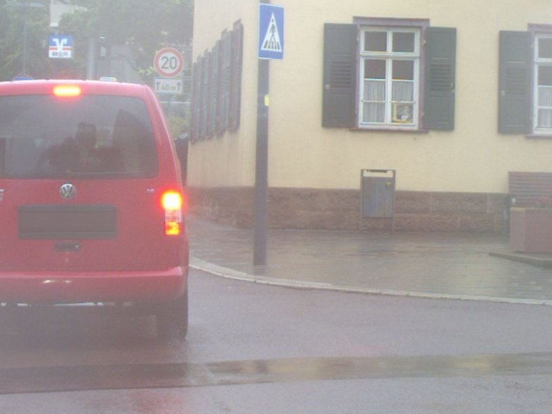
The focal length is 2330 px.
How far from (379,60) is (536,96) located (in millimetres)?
2457

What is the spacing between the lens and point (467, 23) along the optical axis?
115 ft

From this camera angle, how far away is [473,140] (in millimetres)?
34898

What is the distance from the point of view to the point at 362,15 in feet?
114

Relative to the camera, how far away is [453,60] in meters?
34.8

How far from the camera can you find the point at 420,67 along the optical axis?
39896 mm

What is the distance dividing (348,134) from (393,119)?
0.74 m

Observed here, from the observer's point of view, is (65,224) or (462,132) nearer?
(65,224)

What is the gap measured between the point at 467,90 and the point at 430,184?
4.96 feet

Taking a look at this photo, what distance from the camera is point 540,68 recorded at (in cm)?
3503

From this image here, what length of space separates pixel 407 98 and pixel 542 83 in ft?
6.77

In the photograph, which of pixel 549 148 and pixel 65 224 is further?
pixel 549 148

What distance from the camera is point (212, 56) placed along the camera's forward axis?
46.1 meters

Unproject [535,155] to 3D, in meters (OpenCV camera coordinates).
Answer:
(3.91, -0.76, 34.98)

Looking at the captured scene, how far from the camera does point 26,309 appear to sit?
1637cm

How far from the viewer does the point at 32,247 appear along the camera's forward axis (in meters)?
15.6

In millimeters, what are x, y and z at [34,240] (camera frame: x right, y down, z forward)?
(-1608, 221, 15573)

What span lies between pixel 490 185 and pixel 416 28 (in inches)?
102

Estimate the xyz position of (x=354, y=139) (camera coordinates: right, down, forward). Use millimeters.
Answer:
(1173, -1001, 34727)

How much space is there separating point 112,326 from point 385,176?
61.8 ft

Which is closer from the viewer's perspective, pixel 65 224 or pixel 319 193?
pixel 65 224
